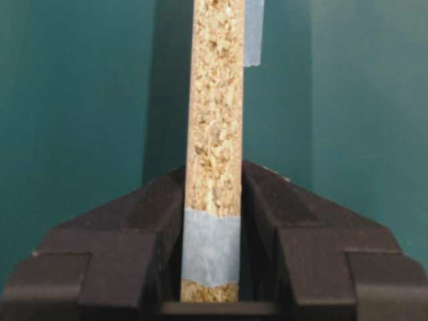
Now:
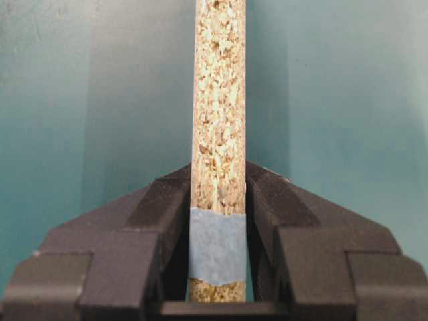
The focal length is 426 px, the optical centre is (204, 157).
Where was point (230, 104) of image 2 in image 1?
moved
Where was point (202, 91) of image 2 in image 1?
moved
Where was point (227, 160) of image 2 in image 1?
moved
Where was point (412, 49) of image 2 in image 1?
out of view
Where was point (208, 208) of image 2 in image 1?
moved
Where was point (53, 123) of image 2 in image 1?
out of view
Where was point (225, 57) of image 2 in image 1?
moved
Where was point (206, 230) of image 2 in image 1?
moved
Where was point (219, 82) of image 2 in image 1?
moved
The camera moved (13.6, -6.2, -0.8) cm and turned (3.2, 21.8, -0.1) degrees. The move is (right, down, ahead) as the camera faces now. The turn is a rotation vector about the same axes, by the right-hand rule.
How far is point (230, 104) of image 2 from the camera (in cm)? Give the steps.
Match in image 1: it moved, so can't triangulate
Depth ≈ 12.5 cm
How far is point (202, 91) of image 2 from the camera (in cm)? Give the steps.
Match in image 1: it moved, so can't triangulate
Depth ≈ 12.6 cm
